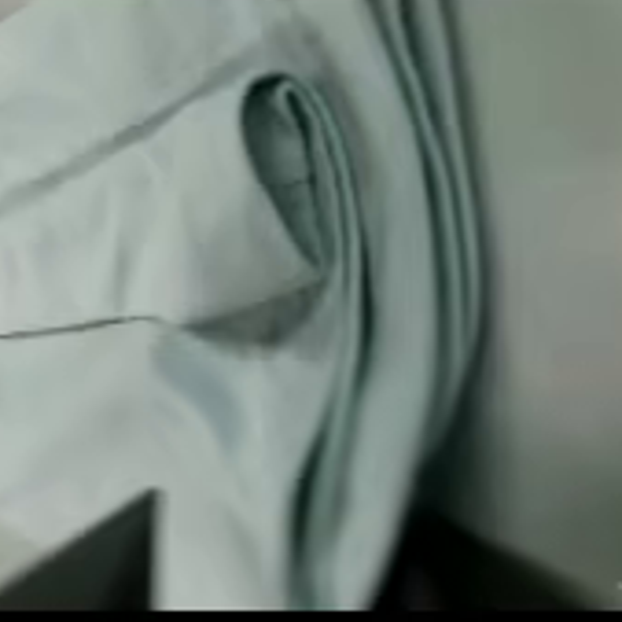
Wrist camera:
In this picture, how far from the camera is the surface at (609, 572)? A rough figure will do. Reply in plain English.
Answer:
From the viewpoint of this photo, the surface at (609, 572) is 15 centimetres away.
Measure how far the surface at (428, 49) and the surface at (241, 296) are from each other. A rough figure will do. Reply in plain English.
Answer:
The 3D distance between the surface at (428, 49) and the surface at (241, 296) comes to 7 centimetres.
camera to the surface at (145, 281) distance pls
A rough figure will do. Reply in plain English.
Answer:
From the lens, the surface at (145, 281) is about 21 centimetres away.
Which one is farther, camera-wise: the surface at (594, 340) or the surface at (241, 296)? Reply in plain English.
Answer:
As for the surface at (594, 340) and the surface at (241, 296), the farther away is the surface at (241, 296).
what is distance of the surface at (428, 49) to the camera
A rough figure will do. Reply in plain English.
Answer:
The surface at (428, 49) sits 14 centimetres from the camera.
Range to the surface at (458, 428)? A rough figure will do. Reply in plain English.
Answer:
In this image, the depth of the surface at (458, 428) is roughly 17 centimetres.
